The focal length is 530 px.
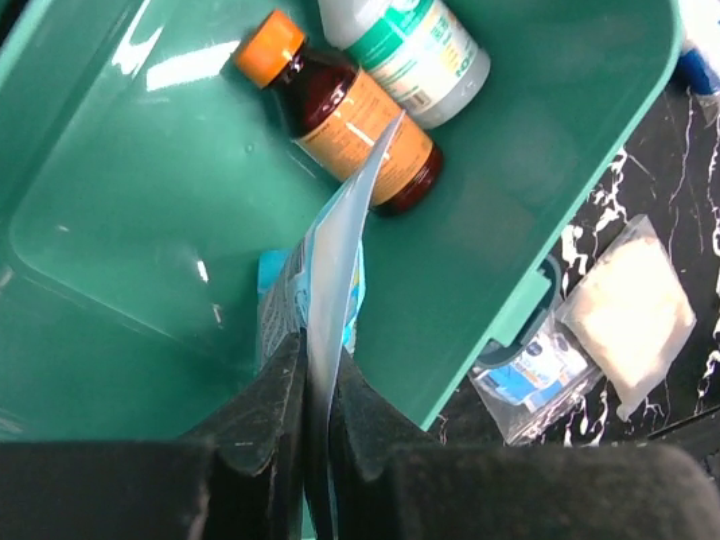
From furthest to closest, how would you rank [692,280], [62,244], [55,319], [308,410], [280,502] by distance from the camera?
[692,280] → [62,244] → [55,319] → [308,410] → [280,502]

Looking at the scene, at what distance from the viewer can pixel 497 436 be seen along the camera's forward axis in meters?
0.367

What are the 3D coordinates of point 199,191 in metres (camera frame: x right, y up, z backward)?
(-0.076, 0.037, -0.247)

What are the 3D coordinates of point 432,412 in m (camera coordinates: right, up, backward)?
(0.024, -0.048, -0.177)

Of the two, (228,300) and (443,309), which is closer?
(443,309)

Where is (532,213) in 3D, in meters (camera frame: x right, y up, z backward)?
(0.060, 0.020, -0.189)

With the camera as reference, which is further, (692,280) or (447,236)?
(692,280)

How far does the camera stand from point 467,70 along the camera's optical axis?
23.5cm

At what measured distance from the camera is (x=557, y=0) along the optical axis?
0.195 m

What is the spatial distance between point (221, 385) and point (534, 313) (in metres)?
0.152

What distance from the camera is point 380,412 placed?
92 millimetres

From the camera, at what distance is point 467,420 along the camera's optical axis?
13.88 inches

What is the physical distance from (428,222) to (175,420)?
13.5 centimetres

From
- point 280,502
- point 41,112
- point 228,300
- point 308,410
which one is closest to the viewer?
point 280,502

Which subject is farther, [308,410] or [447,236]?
[447,236]

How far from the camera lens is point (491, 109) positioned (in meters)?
0.240

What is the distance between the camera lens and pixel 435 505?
0.031 m

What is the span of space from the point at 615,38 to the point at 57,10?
0.567 ft

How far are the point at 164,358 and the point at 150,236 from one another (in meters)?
0.058

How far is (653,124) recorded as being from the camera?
1.132ft

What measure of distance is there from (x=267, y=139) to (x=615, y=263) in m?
0.239

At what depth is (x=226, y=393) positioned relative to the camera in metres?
0.254

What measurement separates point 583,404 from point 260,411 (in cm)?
35.8
